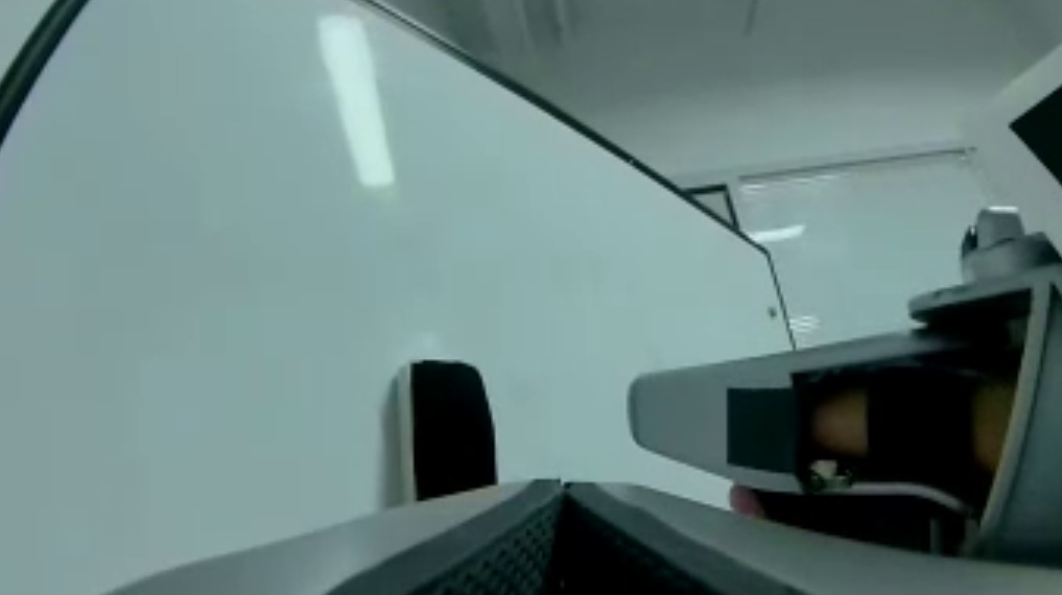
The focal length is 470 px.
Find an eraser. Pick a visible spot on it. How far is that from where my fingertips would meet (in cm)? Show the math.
Where the fingertips would meet: at (585, 470), depth ≈ 11.0 cm
Eraser: at (455, 427), depth ≈ 28.3 cm
Ahead = object depth - fingertip depth = 28.3 - 11.0 = 17.3 cm
Right of the fingertips ≈ -6.9 cm
Down from the fingertips ≈ 5.6 cm
Total distance = sqrt(ahead^2 + right^2 + down^2) = sqrt(17.3^2 + (-6.9)^2 + 5.6^2) = 19.4 cm
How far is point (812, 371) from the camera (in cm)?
9.0
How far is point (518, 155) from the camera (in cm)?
48.4
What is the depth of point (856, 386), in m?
0.085
